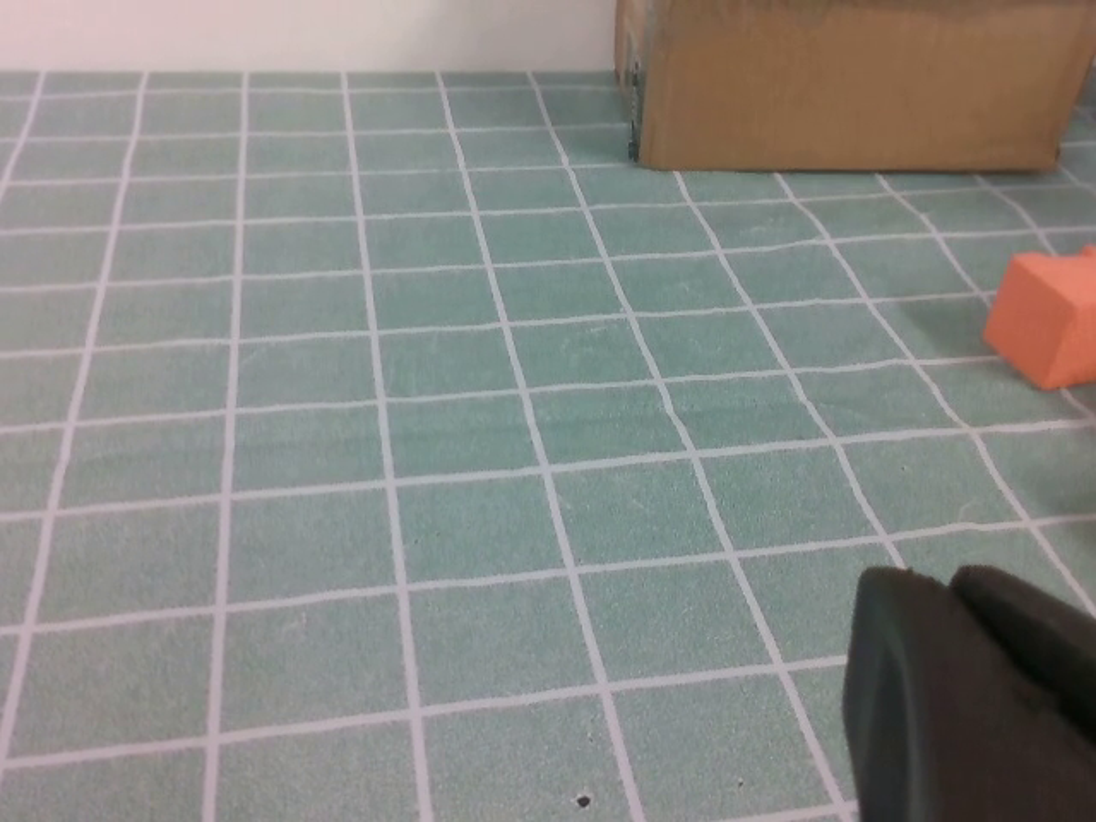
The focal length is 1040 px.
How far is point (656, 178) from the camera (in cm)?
47.7
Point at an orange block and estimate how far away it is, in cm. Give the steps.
Location: (1048, 315)
Edge pixels: (1040, 254), (1040, 387)
Apparent span = 387 - 254 = 133 px
Actual span ≈ 4.7 cm
Depth = focal length * actual span / apparent span = 1040 * 4.7 / 133 = 36.8 cm
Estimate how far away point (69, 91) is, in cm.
50.5
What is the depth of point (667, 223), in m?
0.45
